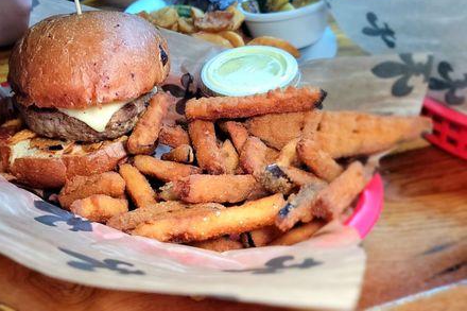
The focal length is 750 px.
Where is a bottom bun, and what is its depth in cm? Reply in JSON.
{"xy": [49, 156], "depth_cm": 50.6}
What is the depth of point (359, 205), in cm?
42.1
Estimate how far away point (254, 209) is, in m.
0.430
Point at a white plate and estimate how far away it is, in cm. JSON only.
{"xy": [307, 52], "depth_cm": 65.0}
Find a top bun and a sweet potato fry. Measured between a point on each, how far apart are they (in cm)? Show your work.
Top bun: pixel (88, 59), depth ~ 49.5 cm
Sweet potato fry: pixel (213, 222), depth ~ 42.8 cm
Gap in the image plane ~ 12.5 cm
Depth gap = 49.5 - 42.8 = 6.7 cm
Total distance = sqrt(gap in the image plane**2 + depth gap**2) = sqrt(12.5**2 + 6.7**2) = 14.2 cm
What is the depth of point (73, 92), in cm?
49.3
